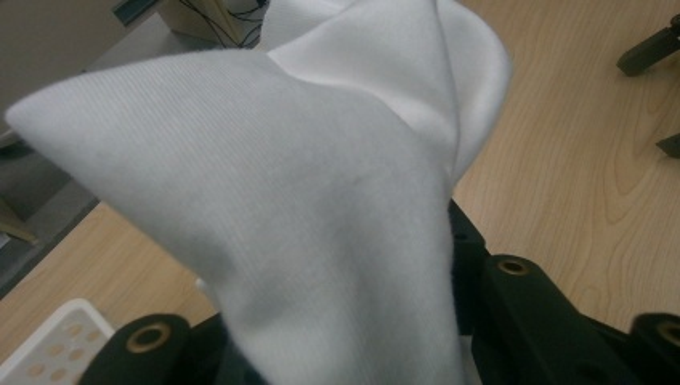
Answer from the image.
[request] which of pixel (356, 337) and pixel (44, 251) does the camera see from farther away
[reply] Pixel (44, 251)
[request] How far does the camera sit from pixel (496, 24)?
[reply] About 401 millimeters
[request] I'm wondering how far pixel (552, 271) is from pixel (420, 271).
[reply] About 231 millimeters
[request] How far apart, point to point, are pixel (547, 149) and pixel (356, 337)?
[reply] About 304 millimeters
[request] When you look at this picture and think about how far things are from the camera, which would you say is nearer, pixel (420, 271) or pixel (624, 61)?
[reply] Pixel (420, 271)
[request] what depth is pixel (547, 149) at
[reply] About 300 millimeters
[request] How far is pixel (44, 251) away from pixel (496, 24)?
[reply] About 1551 millimeters
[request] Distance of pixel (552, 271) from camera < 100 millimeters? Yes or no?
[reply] No
